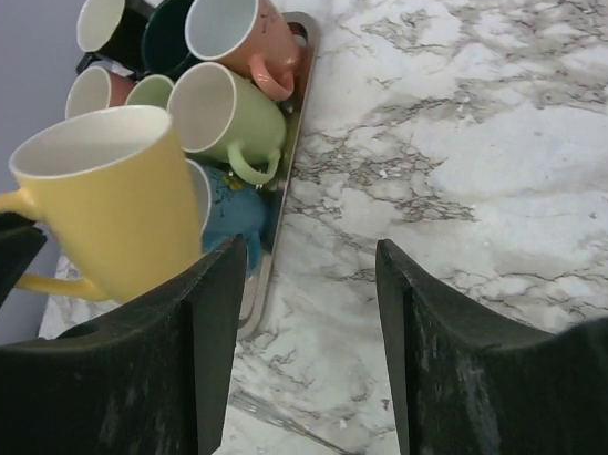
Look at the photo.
Operator: If the camera's view of one object were obstructed by the other after lining them up, which would be getting obstructed, the blue mug at (x=229, y=205) or the yellow handle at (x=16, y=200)?
Robot: the blue mug
Operator: Sweeping left in the camera image, does the gripper travel away from or toward the blue mug at (x=229, y=205)?
Robot: toward
Operator: A time-of-flight sensor at the camera times light round trips. Which gives the longer round trip: the light green mug at (x=251, y=140) or the yellow handle?
Robot: the light green mug
Operator: Splitting the image with a vertical line between the blue mug at (x=229, y=205) and the yellow handle, is the yellow handle in the left or right part?
Robot: left
Operator: Is the claim 'the yellow handle is not on the left side of the photo' correct?
Robot: no
